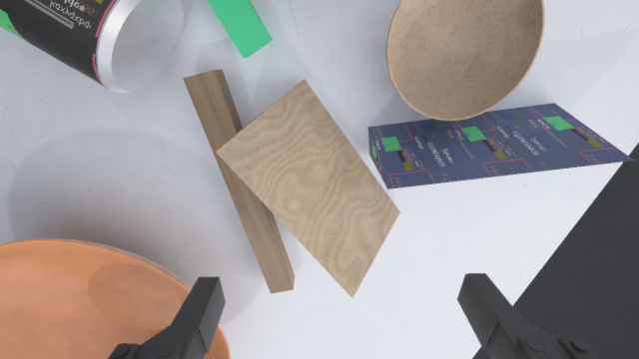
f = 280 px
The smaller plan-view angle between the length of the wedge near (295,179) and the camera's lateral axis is 53°.
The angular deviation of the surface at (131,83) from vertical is 0°.
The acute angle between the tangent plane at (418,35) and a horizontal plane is 0°.
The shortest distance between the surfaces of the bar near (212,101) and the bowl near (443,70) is 11.6cm.
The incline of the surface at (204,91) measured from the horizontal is 0°.
